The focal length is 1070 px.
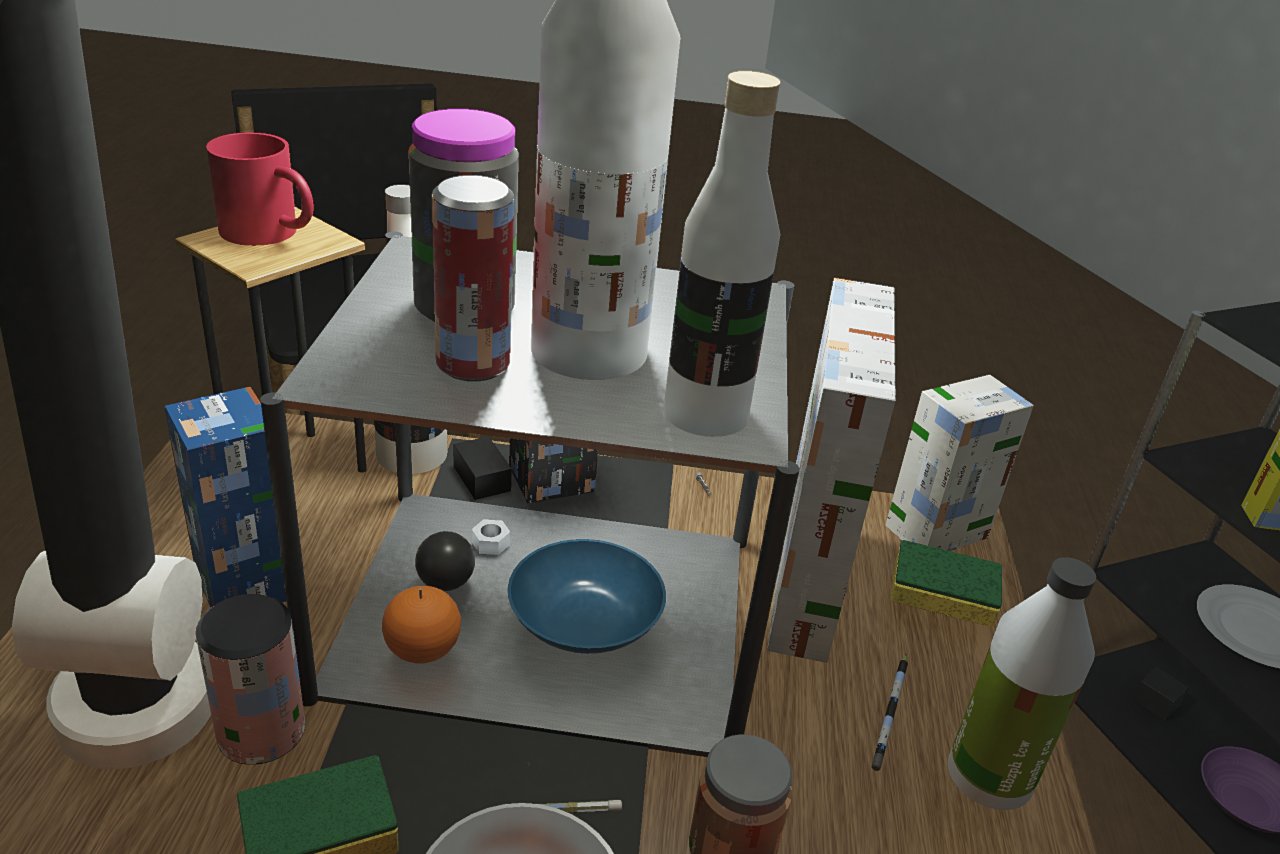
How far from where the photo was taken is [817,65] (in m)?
5.374

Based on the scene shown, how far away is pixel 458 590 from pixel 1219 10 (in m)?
3.355

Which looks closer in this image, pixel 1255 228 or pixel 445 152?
pixel 445 152

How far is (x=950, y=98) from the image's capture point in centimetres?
450.2

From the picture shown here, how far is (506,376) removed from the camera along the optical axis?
30.17 inches

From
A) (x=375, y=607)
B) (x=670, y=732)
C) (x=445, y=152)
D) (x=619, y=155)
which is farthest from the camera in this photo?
(x=375, y=607)

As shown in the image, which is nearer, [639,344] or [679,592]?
[639,344]

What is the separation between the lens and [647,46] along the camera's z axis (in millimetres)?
649

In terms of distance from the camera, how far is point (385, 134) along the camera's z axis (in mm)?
2349

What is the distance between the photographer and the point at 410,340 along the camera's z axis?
2.614 feet

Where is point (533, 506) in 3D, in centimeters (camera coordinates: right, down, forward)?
(-11.0, 8.2, 111.2)

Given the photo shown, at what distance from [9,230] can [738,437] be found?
0.461 metres

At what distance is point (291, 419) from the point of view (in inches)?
47.51

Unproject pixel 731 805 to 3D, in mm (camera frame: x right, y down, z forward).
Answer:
(62, 256, 726)

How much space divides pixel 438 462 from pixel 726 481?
0.313 metres

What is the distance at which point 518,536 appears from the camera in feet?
3.489

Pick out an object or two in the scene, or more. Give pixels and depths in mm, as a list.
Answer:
- can [473,276]: 707 mm

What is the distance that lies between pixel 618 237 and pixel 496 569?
16.59 inches
